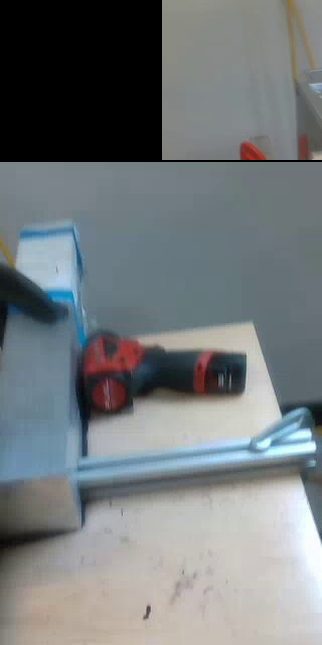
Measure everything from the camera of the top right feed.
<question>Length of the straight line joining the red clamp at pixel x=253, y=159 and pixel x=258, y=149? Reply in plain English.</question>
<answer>Roughly 3.4 centimetres in a straight line.</answer>
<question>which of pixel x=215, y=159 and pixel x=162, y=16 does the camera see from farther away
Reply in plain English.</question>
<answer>I think pixel x=215, y=159.</answer>
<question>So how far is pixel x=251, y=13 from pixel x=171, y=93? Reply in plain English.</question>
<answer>25.4 centimetres</answer>
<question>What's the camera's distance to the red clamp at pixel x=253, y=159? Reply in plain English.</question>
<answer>75.4 centimetres from the camera.</answer>
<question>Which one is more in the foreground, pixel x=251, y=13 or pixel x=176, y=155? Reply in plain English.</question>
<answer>It's pixel x=251, y=13.</answer>
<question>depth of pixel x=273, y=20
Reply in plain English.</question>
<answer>The camera is 73.5 centimetres from pixel x=273, y=20.</answer>
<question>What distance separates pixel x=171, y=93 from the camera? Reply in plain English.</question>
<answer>The camera is 80.1 centimetres from pixel x=171, y=93.</answer>
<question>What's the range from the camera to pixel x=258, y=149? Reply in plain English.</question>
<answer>Pixel x=258, y=149 sits about 78.0 centimetres away.</answer>
